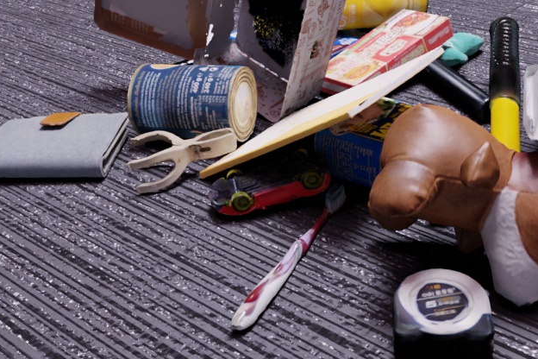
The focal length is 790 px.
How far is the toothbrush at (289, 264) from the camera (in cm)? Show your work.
Edges: (343, 186), (233, 331)
Actual size across the line of sight: about 14.1 cm
Size in pixels = sqrt((343 - 233)^2 + (331 - 186)^2) = 182 px
Distance = focal length * actual size / size in pixels = 790 * 14.1 / 182 = 61.2 cm
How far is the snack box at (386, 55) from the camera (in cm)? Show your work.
Edges: (323, 79), (449, 18)
Actual size across the line of sight: about 15.6 cm
Size in pixels = sqrt((449 - 323)^2 + (79 - 18)^2) = 140 px
Distance = focal length * actual size / size in pixels = 790 * 15.6 / 140 = 88.0 cm
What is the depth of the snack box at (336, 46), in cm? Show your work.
Edges: (229, 36), (359, 39)
Actual size across the line of sight: about 16.0 cm
Size in pixels = sqrt((359 - 229)^2 + (39 - 36)^2) = 130 px
Distance = focal length * actual size / size in pixels = 790 * 16.0 / 130 = 97.2 cm
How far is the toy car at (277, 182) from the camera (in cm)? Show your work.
Edges: (210, 206), (329, 173)
Actual size across the line of sight: about 10.7 cm
Size in pixels = sqrt((329 - 210)^2 + (206 - 173)^2) = 123 px
Distance = focal length * actual size / size in pixels = 790 * 10.7 / 123 = 68.7 cm
